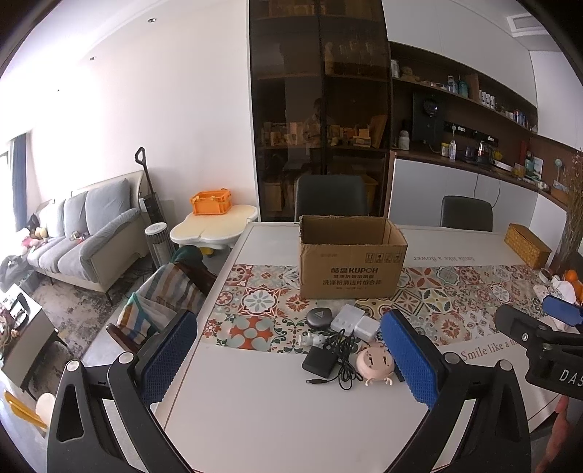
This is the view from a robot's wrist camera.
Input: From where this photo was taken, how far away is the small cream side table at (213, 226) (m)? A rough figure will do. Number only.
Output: 1.49
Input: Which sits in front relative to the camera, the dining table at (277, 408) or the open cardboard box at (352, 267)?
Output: dining table
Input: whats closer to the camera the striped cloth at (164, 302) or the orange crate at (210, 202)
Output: striped cloth
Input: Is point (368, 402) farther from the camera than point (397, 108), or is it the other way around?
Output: point (397, 108)
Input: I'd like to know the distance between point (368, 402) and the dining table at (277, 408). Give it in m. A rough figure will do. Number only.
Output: 0.15
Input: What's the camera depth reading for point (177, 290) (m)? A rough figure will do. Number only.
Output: 0.55
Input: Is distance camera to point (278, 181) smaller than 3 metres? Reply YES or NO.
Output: YES.
